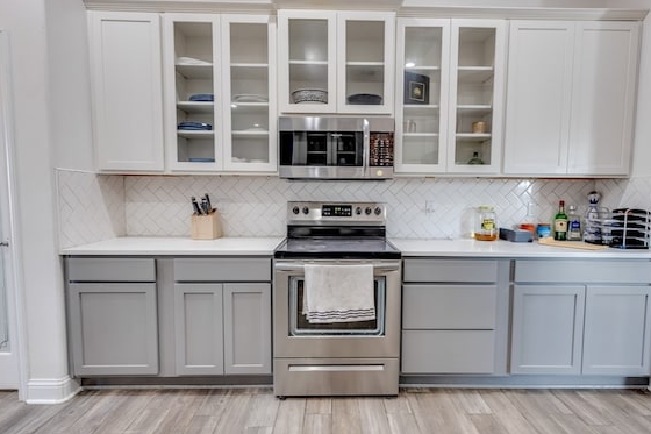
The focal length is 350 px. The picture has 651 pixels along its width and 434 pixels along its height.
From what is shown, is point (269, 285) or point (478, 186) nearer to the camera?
point (269, 285)

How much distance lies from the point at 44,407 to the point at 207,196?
63.1 inches

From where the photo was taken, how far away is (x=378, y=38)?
2.41m

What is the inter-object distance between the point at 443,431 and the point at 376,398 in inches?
17.7

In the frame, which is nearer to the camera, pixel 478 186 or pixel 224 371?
pixel 224 371

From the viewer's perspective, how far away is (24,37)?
2.10 m

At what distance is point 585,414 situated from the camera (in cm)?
200

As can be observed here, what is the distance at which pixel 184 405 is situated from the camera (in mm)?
2170

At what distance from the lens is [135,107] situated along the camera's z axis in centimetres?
248

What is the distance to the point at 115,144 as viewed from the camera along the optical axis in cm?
250

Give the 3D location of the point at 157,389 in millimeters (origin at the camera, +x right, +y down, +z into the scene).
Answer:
(-1091, 1122, 2346)

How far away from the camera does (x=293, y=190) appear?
282 cm

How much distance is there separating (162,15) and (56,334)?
2148mm

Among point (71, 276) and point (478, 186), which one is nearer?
point (71, 276)

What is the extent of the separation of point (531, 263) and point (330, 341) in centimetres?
136

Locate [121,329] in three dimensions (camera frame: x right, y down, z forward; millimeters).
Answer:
(-1267, 703, 2255)

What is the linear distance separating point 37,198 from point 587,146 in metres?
3.58

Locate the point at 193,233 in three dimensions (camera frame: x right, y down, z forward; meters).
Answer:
(-0.98, 0.12, 2.69)

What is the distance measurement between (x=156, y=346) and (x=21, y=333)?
76 centimetres

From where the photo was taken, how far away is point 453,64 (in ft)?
7.94

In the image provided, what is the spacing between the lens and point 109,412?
6.94 feet
